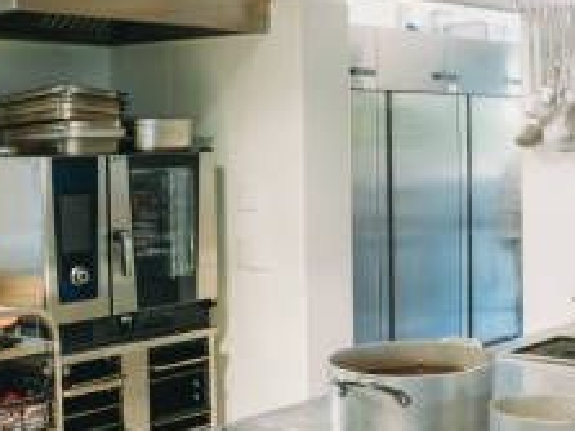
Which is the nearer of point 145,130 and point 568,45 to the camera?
point 568,45

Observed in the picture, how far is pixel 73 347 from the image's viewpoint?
3950 millimetres

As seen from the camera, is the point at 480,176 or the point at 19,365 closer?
the point at 19,365

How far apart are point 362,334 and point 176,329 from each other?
0.78 m

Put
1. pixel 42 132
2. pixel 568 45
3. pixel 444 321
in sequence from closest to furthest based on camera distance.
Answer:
pixel 568 45
pixel 42 132
pixel 444 321

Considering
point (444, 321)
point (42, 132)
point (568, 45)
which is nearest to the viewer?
point (568, 45)

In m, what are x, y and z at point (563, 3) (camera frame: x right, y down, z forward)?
(0.85, -0.66, 3.08)

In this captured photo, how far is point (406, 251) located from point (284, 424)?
2.72m

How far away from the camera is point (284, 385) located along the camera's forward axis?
4.30m

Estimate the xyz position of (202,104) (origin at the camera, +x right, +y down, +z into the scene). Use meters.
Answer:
(-0.36, -0.48, 4.56)

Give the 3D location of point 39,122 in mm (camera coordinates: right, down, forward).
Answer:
(-913, -354, 4078)

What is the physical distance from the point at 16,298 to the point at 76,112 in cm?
71

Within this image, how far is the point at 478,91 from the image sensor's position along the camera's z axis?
501cm

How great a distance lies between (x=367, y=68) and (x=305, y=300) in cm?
107

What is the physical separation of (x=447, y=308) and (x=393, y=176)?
752 millimetres

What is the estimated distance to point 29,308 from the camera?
3826 mm

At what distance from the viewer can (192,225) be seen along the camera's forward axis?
4.23 meters

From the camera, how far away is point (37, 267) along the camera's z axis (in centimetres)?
385

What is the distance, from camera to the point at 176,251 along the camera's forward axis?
4214 mm

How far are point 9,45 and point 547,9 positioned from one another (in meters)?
2.46

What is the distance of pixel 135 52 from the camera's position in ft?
15.9

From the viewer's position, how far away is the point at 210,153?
14.1ft
